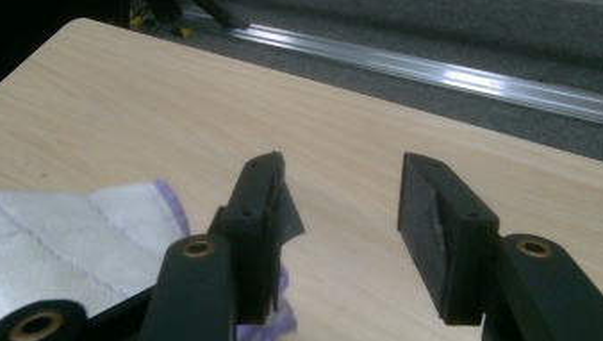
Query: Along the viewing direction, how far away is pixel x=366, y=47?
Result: approx. 126.1 cm
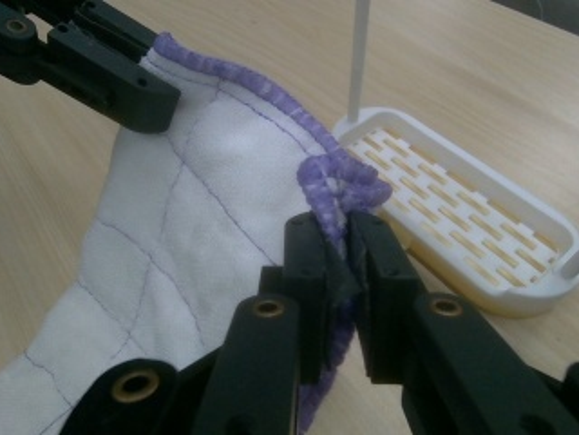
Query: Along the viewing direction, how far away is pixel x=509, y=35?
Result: approx. 36.4 cm
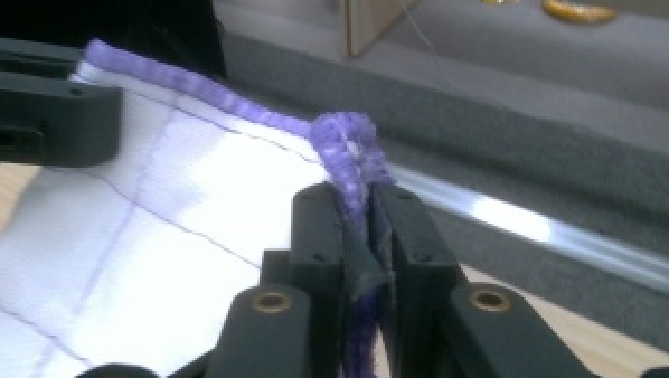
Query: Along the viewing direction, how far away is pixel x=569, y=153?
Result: approx. 136.6 cm
